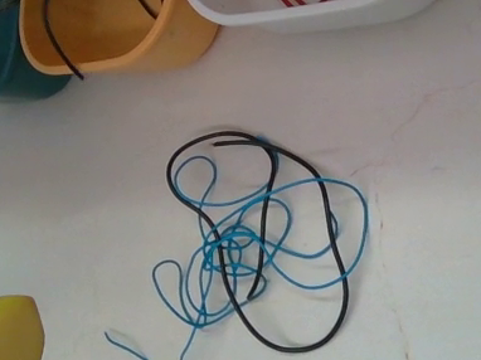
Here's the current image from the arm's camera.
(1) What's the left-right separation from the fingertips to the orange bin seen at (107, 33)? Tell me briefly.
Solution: 15.0 centimeters to the left, roughly.
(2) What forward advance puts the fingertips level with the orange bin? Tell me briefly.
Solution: 34.5 centimeters.
